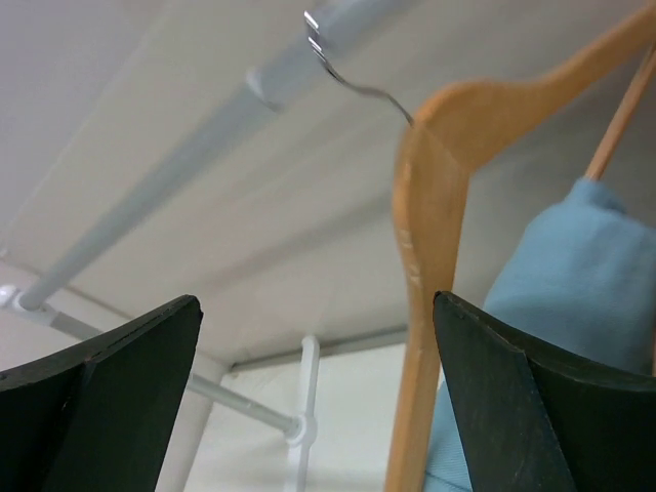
how far away is the surface at (395, 281) from the trousers at pixel (559, 277)
Measure in cm. 37.9 centimeters
how far away is the trousers at pixel (559, 277) from the camera in this shot
Measure in cm. 23.5 centimeters
Which is nearest the camera out of the surface at (223, 118) and the surface at (395, 281)? The surface at (223, 118)
